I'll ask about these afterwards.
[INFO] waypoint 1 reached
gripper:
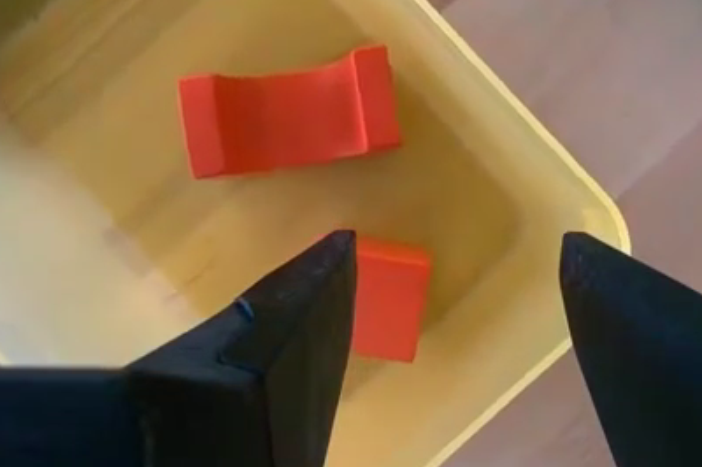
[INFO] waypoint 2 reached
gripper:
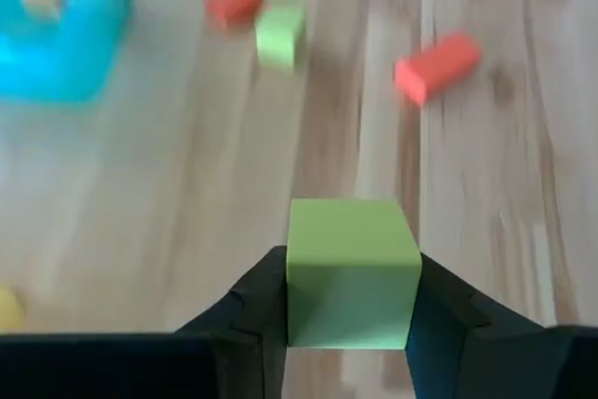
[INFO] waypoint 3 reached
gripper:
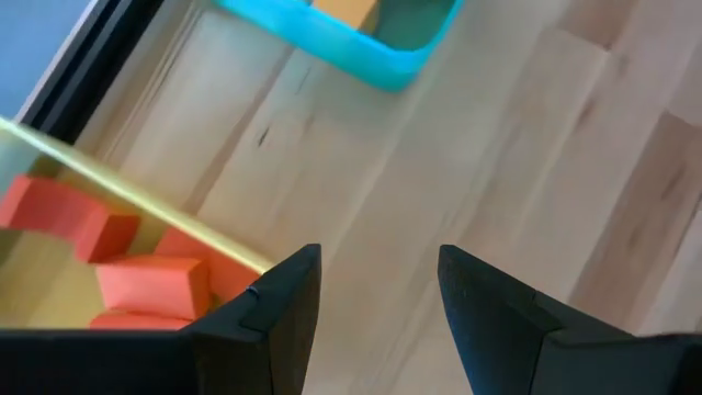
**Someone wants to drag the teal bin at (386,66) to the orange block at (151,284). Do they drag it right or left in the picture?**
Left

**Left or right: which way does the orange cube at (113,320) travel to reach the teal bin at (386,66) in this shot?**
Right

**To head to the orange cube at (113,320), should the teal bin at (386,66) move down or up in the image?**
Down

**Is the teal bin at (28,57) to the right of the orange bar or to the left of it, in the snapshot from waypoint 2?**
Left

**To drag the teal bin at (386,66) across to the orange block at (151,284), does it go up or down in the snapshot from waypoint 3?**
Down

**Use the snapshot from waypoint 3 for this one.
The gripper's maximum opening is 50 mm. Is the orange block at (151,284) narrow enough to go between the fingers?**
Yes

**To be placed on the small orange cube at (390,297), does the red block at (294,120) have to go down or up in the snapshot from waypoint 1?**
Down

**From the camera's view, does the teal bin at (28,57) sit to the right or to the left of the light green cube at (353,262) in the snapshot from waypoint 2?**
Left

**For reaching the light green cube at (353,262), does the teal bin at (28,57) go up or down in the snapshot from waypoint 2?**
Down

